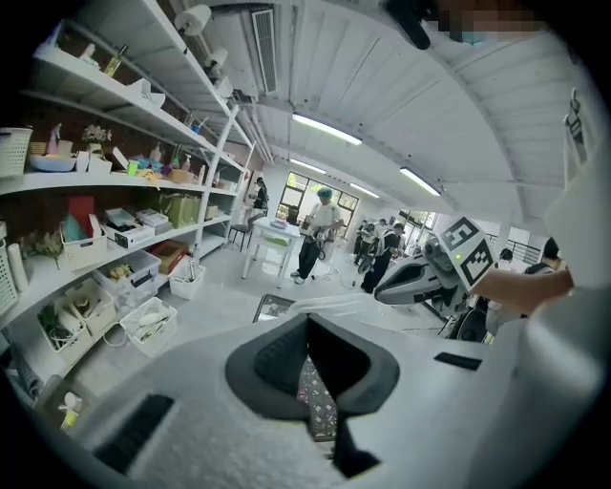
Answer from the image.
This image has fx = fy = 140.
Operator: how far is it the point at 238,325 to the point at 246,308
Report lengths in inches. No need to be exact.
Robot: Close to 10 in.
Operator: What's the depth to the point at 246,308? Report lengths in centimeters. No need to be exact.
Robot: I'd estimate 139 cm.
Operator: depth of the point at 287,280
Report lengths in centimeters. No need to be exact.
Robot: Somewhere near 230 cm.
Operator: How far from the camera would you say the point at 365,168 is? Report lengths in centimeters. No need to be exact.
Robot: Maybe 381 cm.
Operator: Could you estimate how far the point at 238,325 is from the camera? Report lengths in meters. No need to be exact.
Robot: I'd estimate 1.15 m.
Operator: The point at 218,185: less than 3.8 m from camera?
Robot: Yes.
